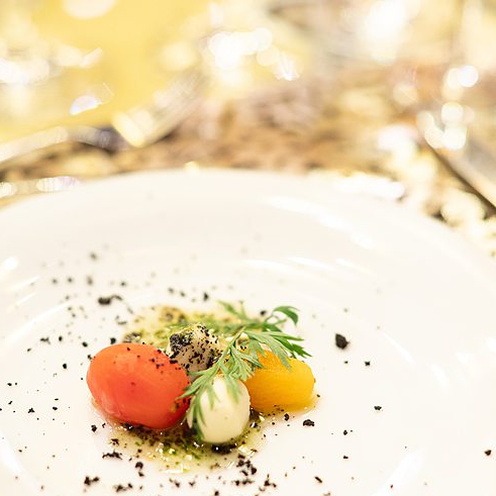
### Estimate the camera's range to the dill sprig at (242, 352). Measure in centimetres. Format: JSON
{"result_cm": 49.6}

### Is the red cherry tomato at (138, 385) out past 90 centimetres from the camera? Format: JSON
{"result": false}

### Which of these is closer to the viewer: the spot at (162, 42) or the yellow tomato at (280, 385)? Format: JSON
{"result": "yellow tomato at (280, 385)"}

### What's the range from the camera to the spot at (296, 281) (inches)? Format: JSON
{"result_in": 21.9}

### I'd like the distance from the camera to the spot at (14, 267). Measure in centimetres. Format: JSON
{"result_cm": 54.5}

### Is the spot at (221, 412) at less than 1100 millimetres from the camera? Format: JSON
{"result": true}

